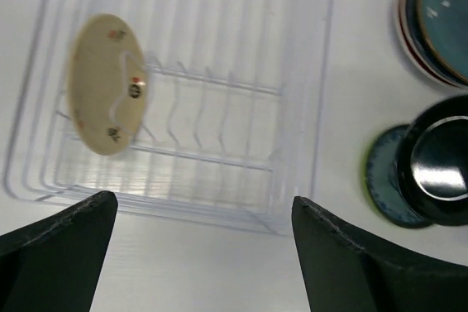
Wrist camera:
How far do I need to slide sideways to line up with the small tan plate at (107, 77), in centimeters?
left: 11.8
State the lateral offset of the dish rack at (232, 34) with respect to the gripper tips. In centimeters, please.
right: 2.7
Say the depth of the dish rack. In centimeters, please. Leave out the unit.
46.3
Tell me how much farther the gripper must advance to line up with the small tan plate at (107, 77). In centimeters, please. Leave out the unit.
22.6
